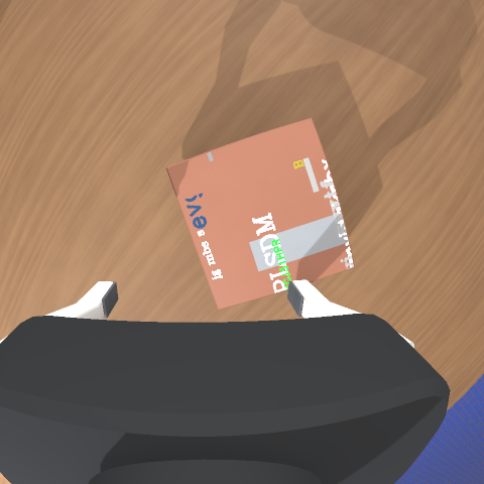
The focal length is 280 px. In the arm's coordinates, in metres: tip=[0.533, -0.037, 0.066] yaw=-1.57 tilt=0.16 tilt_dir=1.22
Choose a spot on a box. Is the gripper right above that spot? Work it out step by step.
Box: at (263, 214)
Going straight down, the gripper lands at: (213, 264)
Gap right in the picture ≈ 0.030 m
Gap up in the picture ≈ 0.039 m
Picture right, in the arm's axes = (cos(yaw), sin(yaw)) = (cos(-1.57), sin(-1.57)) = (0.001, -1.000)
Picture up, in the arm's axes = (-sin(yaw), cos(yaw)) = (1.000, 0.001)
Move = gap right * picture right + gap up * picture up = 0.030 * (0.001, -1.000) + 0.039 * (1.000, 0.001) = (0.039, -0.030) m
Goal = tip + move = (0.533, -0.037) + (0.039, -0.030) = (0.572, -0.067) m
Distance to move = sqrt(0.039^2 + (-0.030)^2) = 0.049 m
Lined up (within 0.02 m)? 0.049 >= 0.02, so no
